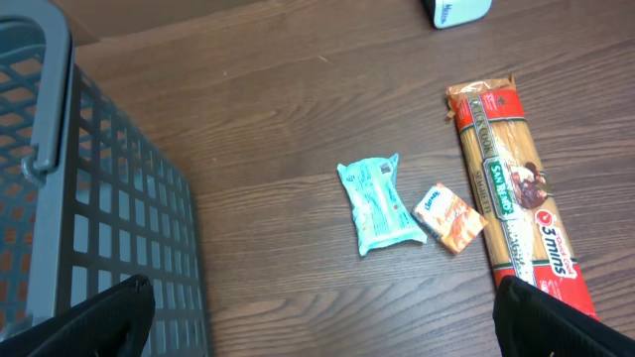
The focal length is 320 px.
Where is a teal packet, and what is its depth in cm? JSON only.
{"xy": [387, 226], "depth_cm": 39.2}
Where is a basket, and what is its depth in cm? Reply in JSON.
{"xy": [97, 209], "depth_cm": 23.7}
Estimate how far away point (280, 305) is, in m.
0.405
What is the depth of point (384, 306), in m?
0.386
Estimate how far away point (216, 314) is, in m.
0.414
